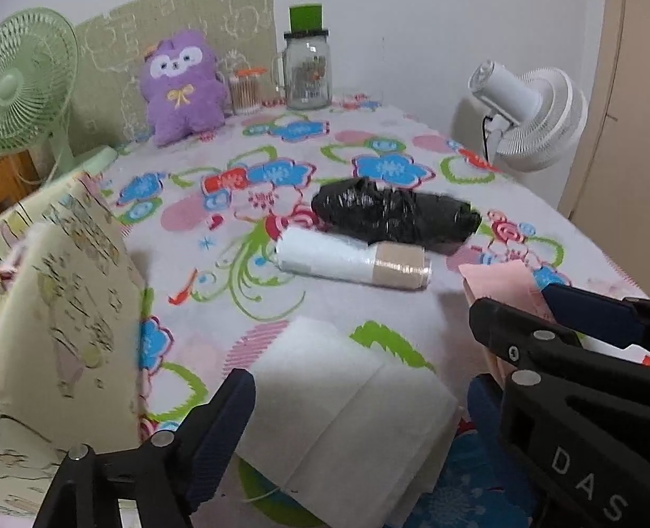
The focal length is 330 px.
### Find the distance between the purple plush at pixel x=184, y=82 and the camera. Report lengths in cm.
about 42.1 centimeters

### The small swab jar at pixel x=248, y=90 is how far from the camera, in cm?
about 50.0 centimeters

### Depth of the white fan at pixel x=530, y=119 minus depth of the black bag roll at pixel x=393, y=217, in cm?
about 35.7 centimeters

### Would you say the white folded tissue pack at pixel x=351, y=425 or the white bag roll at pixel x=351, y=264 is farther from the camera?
the white bag roll

